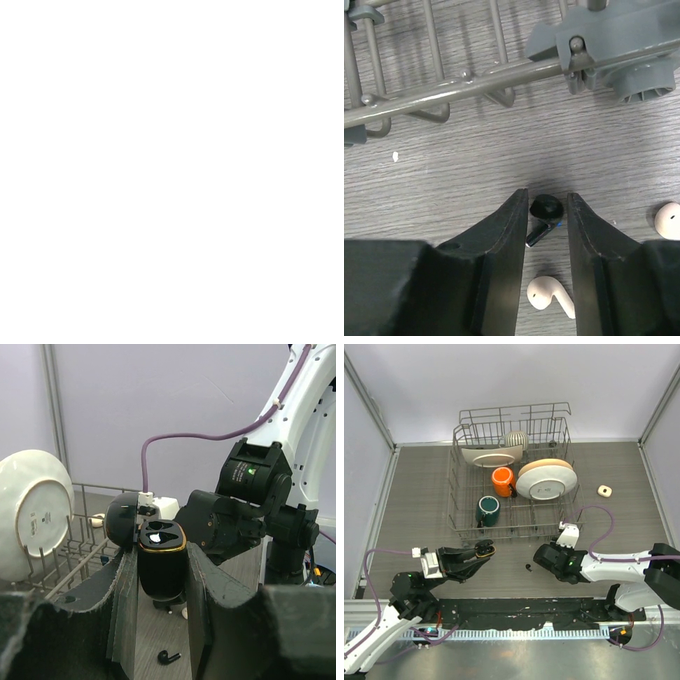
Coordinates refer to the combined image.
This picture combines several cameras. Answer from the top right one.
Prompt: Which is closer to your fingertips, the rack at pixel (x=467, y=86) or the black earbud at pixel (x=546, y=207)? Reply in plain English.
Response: Of the black earbud at pixel (x=546, y=207) and the rack at pixel (x=467, y=86), the fingertips are closer to the black earbud.

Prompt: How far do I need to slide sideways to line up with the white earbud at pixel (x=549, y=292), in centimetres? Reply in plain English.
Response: Laterally, the white earbud at pixel (x=549, y=292) lies away from the gripper tips by 0.2 cm to the right.

